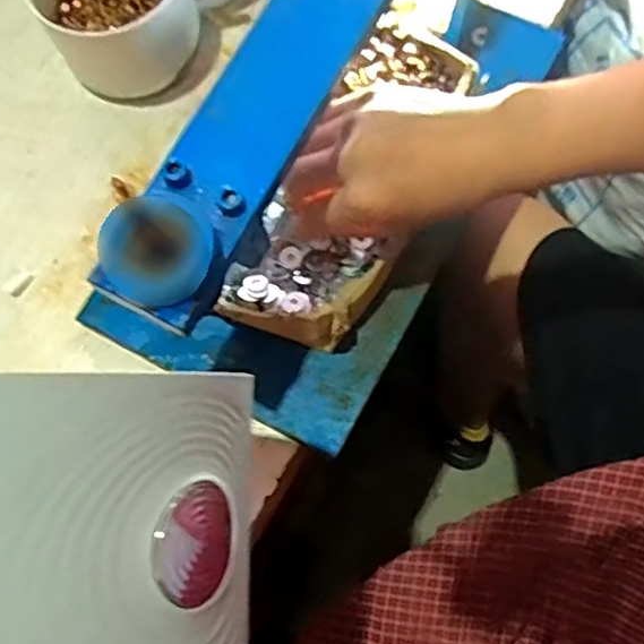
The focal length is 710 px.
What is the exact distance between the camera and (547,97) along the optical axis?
0.389m

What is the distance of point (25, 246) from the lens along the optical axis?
20.55 inches

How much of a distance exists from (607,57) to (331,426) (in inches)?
15.83

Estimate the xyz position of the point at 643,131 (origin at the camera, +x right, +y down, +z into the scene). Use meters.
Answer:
(0.169, -0.099, 0.386)

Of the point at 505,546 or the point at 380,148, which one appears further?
the point at 505,546

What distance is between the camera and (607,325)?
0.627 meters

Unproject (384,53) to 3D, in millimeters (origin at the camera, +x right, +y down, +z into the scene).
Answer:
(41, -176, 485)

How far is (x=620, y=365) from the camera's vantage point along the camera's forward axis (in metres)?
0.614

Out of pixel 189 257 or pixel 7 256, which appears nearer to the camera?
pixel 189 257

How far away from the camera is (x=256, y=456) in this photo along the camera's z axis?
46.6 cm

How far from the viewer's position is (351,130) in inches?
15.45

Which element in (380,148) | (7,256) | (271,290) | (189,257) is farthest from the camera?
(7,256)

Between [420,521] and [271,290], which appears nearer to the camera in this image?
[271,290]

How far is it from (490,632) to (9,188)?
495 millimetres

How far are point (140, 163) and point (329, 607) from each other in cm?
66.9

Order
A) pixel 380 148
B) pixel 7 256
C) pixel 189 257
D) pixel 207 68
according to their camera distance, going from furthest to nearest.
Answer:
pixel 207 68, pixel 7 256, pixel 380 148, pixel 189 257

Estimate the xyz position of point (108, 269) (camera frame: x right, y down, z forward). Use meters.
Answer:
(-0.092, -0.022, 0.308)

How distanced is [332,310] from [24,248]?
0.243 metres

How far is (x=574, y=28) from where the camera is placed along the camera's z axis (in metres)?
0.641

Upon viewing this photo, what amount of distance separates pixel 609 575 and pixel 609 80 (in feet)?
1.063

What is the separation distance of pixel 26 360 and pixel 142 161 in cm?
16.8

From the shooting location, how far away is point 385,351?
1.556 feet

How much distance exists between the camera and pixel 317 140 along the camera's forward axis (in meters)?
0.405
